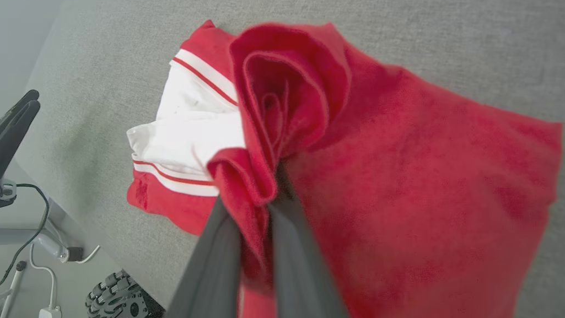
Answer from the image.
<question>Less than 0.2m from the camera: is that where point (459,178) is? Yes or no?</question>
<answer>yes</answer>
<question>Give me the range from the camera to point (336,198).</question>
<answer>0.157m</answer>
<question>From this vantage point, how far off is point (300,11)?</question>
<answer>0.219m</answer>
